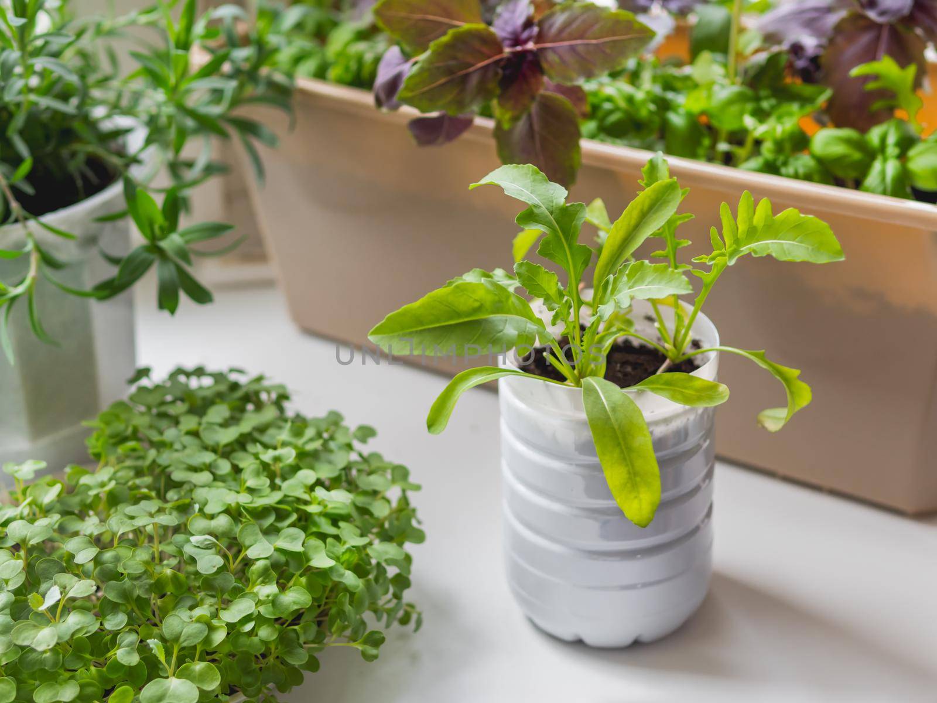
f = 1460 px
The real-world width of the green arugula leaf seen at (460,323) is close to 0.027 metres.
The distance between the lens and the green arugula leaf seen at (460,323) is 0.563 metres.
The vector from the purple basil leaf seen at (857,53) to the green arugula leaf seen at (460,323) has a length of 0.290 metres.
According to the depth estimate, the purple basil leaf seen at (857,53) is 0.725 metres from the camera.
